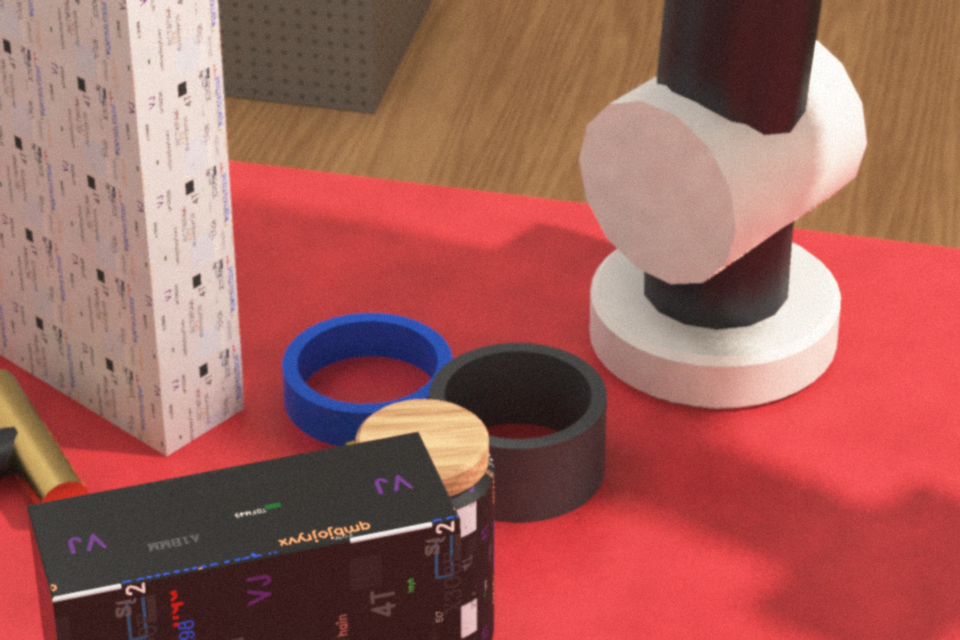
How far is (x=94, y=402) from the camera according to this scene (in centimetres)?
146.2

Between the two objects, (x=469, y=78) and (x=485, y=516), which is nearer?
(x=485, y=516)

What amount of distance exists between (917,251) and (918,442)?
0.18m

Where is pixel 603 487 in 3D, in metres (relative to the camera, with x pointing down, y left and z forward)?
(0.087, -0.064, 1.413)

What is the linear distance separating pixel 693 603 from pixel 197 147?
335 mm

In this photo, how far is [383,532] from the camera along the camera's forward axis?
3.498ft

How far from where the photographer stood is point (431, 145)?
11.328ft

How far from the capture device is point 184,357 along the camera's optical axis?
141.4 centimetres

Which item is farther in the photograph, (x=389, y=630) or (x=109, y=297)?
(x=109, y=297)

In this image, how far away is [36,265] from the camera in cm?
144.1

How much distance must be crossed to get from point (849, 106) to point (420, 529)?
472 mm

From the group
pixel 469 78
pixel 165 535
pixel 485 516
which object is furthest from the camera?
pixel 469 78

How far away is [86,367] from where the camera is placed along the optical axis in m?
1.45

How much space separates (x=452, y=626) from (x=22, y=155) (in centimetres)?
42.8

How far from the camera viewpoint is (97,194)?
1369mm

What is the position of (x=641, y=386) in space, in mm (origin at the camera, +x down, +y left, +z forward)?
(36, -88, 1474)

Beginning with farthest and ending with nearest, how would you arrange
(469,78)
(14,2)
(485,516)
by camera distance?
(469,78)
(14,2)
(485,516)

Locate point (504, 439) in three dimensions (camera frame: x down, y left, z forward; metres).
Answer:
(0.060, -0.012, 1.368)

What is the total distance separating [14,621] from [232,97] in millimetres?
2268

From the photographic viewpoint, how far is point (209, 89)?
1347 millimetres

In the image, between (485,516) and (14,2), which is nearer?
(485,516)

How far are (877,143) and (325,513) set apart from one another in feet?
8.08

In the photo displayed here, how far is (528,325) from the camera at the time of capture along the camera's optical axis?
60.36 inches
